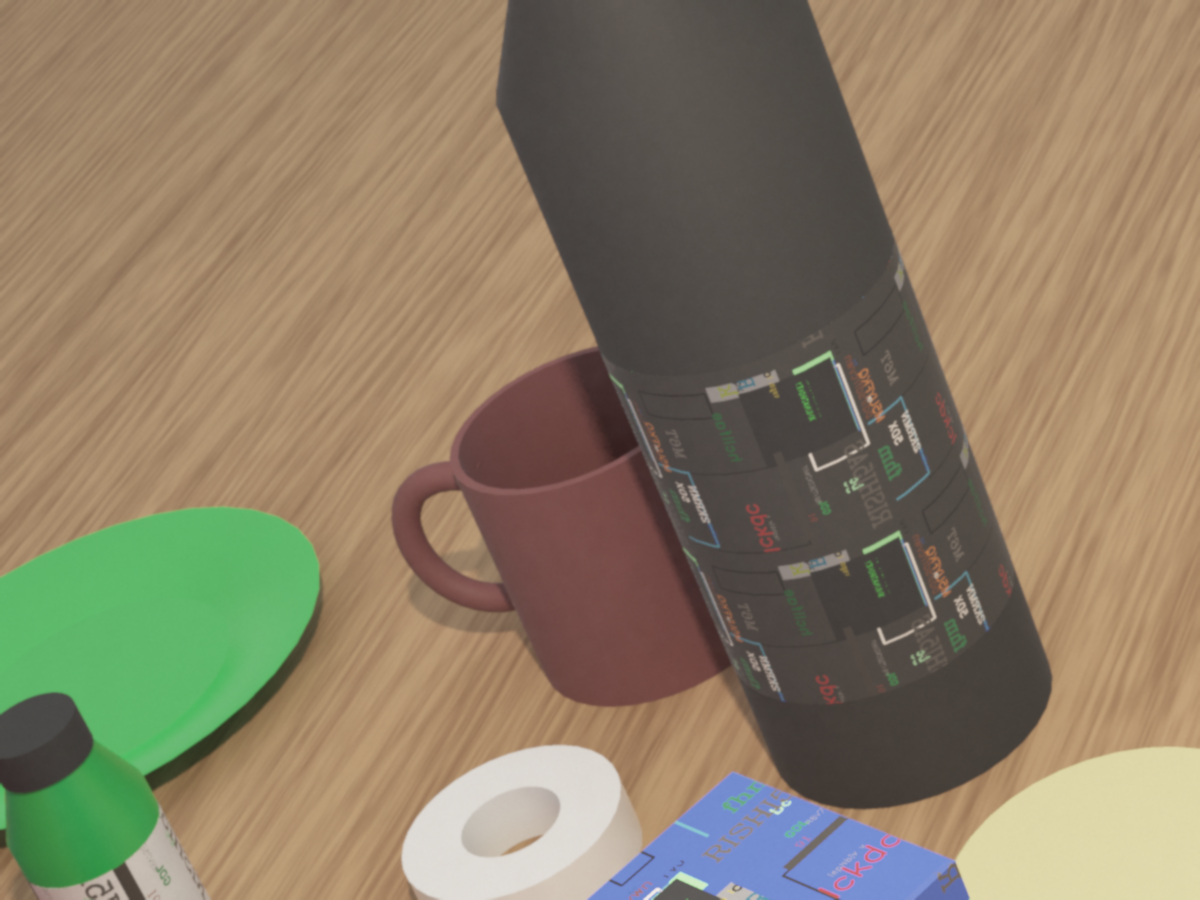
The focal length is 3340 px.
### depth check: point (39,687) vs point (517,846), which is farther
point (39,687)

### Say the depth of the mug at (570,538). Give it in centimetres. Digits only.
103.0

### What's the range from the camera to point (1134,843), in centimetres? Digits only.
73.1

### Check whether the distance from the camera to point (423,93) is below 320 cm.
Yes.

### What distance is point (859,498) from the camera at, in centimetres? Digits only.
91.8

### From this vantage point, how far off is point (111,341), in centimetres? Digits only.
143.8

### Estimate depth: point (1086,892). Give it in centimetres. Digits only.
72.4

